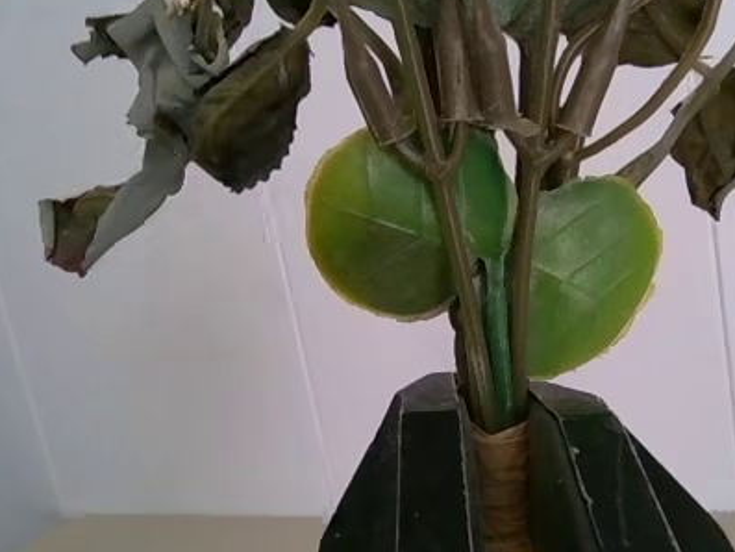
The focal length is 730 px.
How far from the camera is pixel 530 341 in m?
0.095

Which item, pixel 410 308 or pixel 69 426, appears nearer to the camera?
pixel 410 308

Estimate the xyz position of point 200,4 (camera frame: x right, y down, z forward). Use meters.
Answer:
(-0.021, -0.035, 0.098)

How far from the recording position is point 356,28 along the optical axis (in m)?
0.096

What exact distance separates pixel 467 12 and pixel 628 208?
0.108 feet

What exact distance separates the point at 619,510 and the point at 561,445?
1.3cm

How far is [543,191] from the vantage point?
0.313ft

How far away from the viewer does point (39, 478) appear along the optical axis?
0.940 meters

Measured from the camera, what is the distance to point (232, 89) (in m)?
0.106

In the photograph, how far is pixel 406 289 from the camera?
0.095 meters

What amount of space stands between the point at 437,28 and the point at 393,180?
0.064 feet

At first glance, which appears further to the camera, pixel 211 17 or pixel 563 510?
pixel 211 17

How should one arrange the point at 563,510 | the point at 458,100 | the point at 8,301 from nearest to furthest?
the point at 563,510
the point at 458,100
the point at 8,301

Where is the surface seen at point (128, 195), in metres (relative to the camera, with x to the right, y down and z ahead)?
(-0.034, -0.011, 0.110)

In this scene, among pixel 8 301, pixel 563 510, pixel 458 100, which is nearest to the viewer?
pixel 563 510

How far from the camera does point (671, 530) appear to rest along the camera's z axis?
2.45 inches

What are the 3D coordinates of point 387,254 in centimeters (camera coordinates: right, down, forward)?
(0.3, -0.3, 9.4)

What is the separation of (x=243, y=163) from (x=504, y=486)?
0.061 meters

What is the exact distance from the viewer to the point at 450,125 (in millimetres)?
93

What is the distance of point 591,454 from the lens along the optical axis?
0.242 ft
